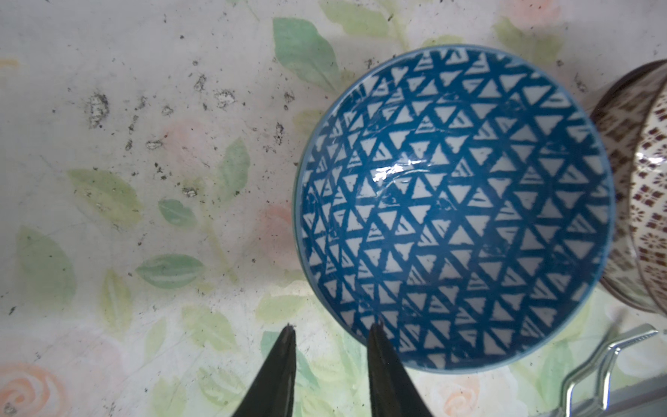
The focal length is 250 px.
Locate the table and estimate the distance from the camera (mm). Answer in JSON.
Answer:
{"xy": [98, 97], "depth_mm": 140}

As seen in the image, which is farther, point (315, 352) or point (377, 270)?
point (315, 352)

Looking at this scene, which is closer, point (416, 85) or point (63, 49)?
point (416, 85)

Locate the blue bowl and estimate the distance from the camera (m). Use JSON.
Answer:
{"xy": [453, 210], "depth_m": 0.141}

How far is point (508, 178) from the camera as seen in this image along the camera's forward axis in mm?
123

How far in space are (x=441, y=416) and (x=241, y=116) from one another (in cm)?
23.1

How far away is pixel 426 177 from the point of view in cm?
14.2

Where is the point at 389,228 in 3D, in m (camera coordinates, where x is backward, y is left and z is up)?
(-0.144, -0.032, -0.010)

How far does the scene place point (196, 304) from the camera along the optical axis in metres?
0.16

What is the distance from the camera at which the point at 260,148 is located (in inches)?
6.04

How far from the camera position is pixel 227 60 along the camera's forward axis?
0.15 m

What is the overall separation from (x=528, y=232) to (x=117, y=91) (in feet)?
0.74

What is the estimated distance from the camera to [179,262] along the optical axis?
6.01 inches

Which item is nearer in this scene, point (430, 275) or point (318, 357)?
point (430, 275)

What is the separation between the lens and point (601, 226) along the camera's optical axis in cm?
9.4

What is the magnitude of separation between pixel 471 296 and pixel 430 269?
0.071 ft

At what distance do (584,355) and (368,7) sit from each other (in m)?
0.28

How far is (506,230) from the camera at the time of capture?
0.12 meters

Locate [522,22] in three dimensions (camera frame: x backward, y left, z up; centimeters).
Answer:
(-16.9, -13.0, 11.9)
